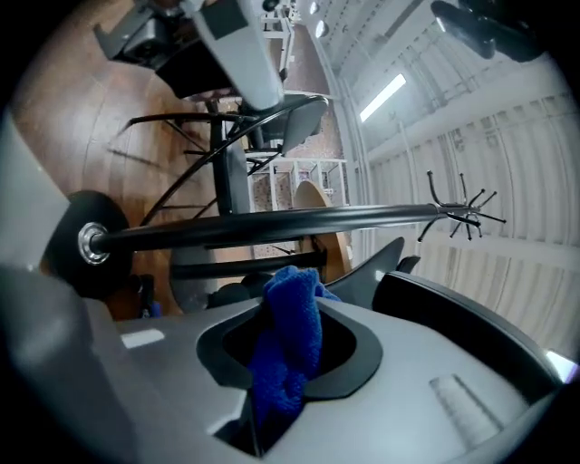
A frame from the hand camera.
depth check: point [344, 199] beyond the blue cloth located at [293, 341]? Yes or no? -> yes
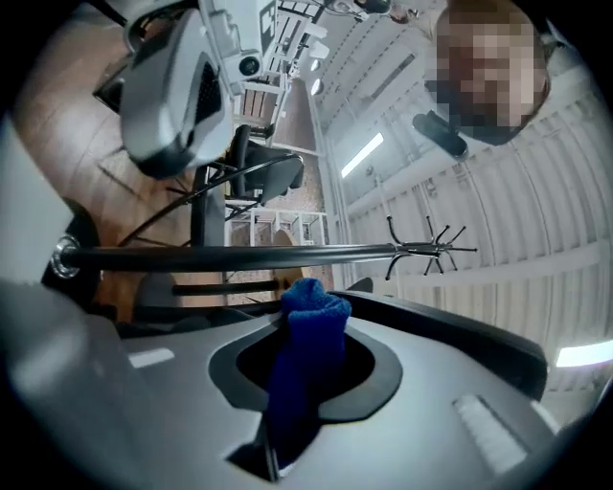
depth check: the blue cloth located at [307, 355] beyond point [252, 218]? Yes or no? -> no
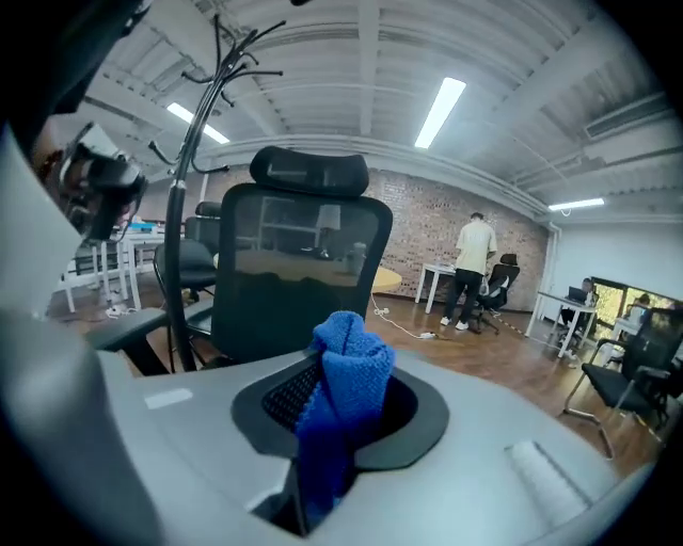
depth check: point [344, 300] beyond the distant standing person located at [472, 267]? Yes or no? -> no
